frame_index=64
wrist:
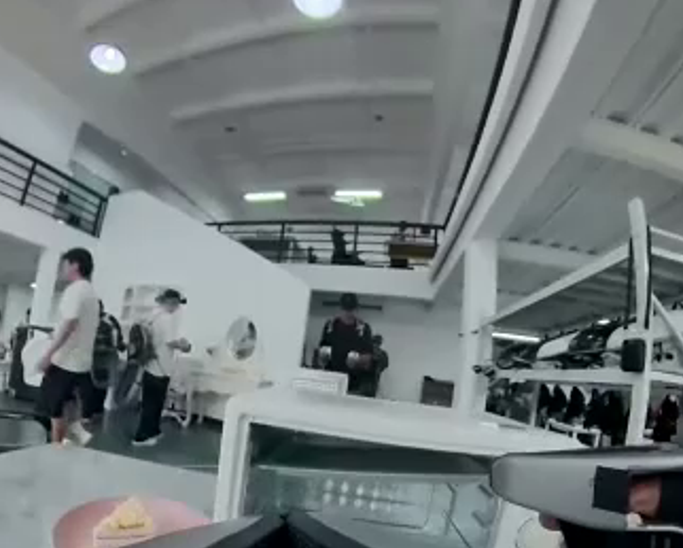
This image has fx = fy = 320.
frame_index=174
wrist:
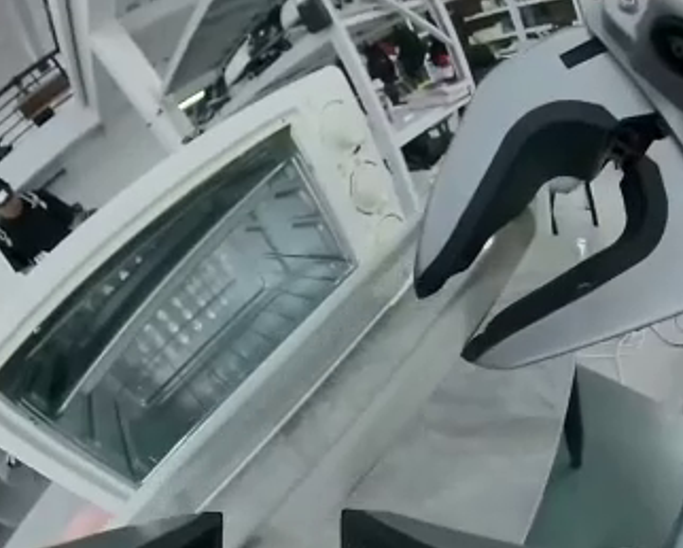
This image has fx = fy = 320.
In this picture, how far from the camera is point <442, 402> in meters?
~0.27 metres

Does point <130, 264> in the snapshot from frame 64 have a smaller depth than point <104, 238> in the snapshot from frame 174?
no

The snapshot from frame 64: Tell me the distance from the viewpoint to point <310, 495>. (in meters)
~0.51 metres

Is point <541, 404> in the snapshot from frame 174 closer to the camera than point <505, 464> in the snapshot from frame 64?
no

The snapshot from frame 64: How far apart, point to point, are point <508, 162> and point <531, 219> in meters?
~1.18 metres

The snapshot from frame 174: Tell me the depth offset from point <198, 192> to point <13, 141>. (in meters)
~2.75 metres

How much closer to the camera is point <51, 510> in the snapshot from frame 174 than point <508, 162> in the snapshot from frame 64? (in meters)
1.76 metres

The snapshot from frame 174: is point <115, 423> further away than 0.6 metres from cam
no

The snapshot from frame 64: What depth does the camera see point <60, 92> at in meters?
~3.81 metres

